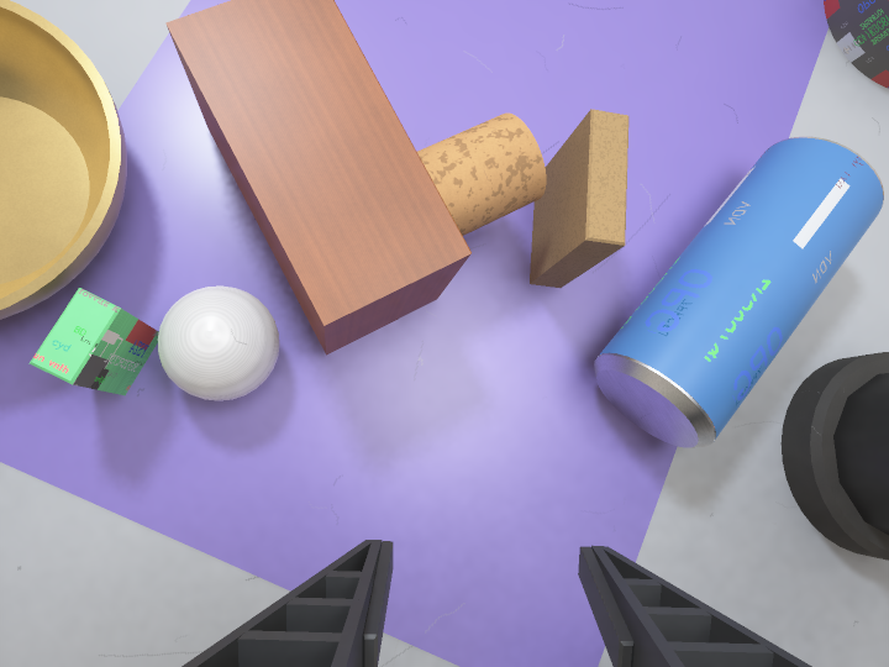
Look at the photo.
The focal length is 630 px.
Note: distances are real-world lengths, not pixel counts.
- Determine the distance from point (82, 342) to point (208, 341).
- ~3.6 cm.
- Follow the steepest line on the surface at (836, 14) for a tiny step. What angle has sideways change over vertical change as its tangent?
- ~2°.
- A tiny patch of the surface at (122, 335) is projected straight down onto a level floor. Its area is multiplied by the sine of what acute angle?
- ~0°.
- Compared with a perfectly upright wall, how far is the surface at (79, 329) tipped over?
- ~90°.
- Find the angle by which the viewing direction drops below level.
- ~76°.
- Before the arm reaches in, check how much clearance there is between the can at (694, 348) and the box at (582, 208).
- ~2.6 cm.
